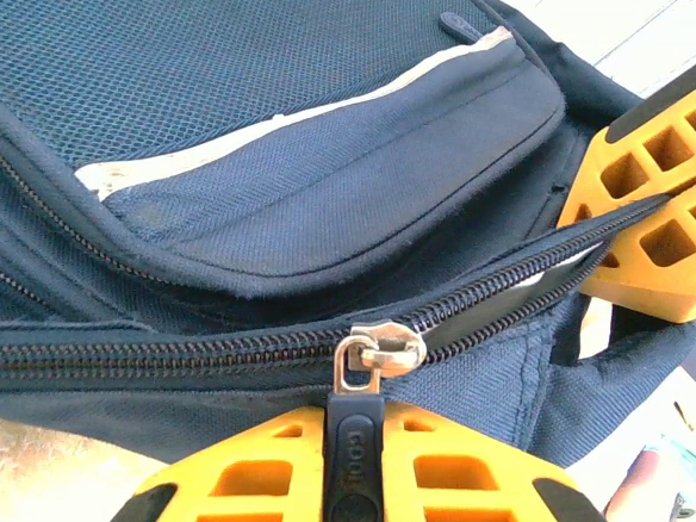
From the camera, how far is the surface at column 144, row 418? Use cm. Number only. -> 9.7
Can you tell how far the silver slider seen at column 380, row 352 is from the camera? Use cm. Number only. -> 7.9
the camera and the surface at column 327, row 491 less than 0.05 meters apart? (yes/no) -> no
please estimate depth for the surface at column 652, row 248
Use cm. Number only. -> 12.8
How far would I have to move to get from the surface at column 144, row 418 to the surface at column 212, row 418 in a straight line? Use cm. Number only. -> 1.4
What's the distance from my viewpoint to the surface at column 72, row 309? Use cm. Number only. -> 10.4
